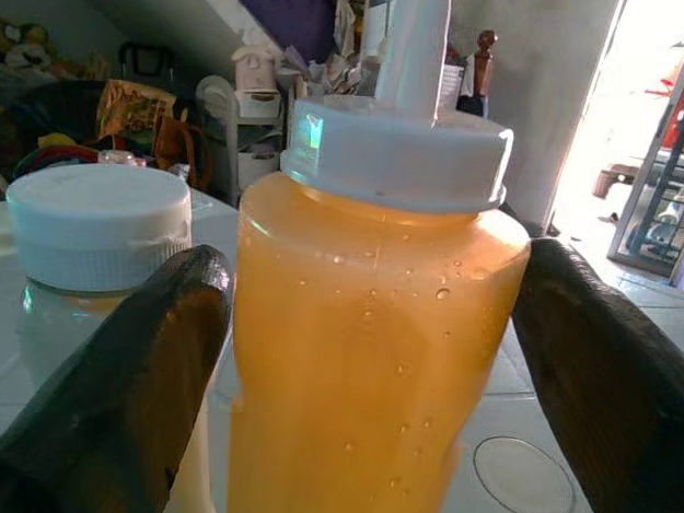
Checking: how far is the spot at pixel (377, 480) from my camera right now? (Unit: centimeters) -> 8.5 centimeters.
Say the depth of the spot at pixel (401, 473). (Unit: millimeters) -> 84 millimeters.
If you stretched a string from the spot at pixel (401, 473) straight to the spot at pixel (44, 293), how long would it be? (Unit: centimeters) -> 8.4 centimeters.
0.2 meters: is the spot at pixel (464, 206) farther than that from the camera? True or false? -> False.
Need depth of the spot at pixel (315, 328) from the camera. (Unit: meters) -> 0.070 meters.
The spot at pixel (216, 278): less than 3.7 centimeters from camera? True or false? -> False.
